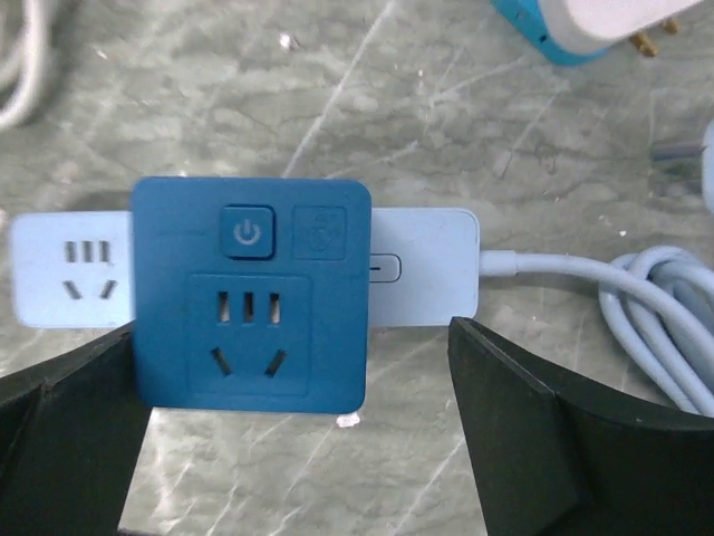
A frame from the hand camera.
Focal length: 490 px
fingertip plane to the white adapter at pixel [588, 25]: 86 mm
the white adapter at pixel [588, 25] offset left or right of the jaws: 94 mm right
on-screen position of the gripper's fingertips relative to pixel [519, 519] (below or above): above
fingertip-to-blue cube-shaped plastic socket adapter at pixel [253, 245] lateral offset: 12 mm left
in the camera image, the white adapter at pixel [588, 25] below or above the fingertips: above
